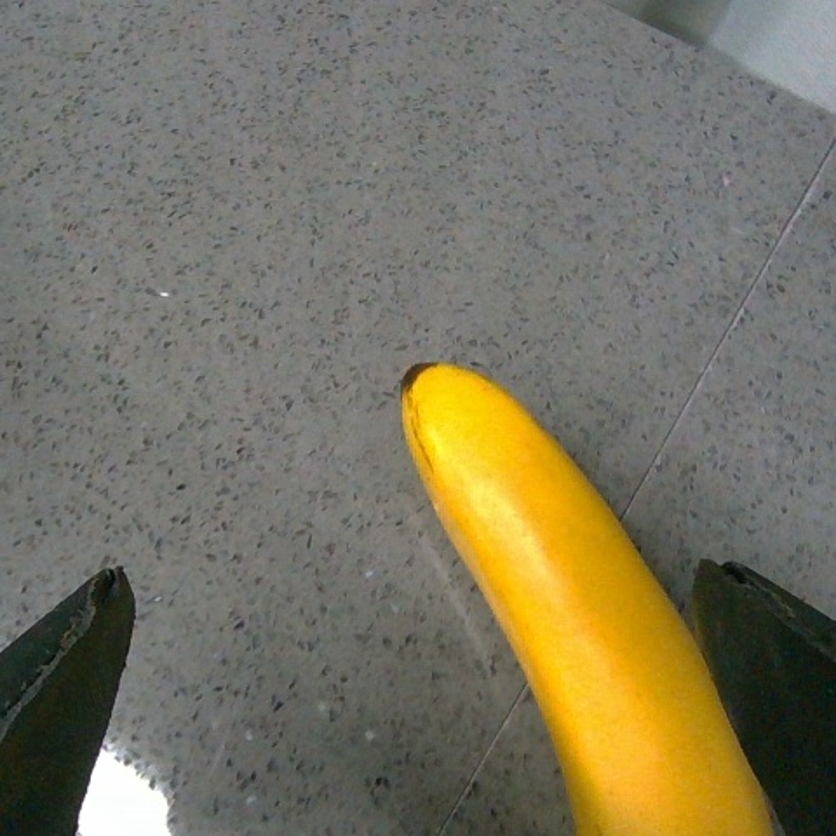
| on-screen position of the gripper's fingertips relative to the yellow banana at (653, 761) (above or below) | above |
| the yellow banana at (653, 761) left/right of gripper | right |
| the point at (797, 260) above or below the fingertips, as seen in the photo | above |
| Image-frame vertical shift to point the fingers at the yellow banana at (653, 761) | down |
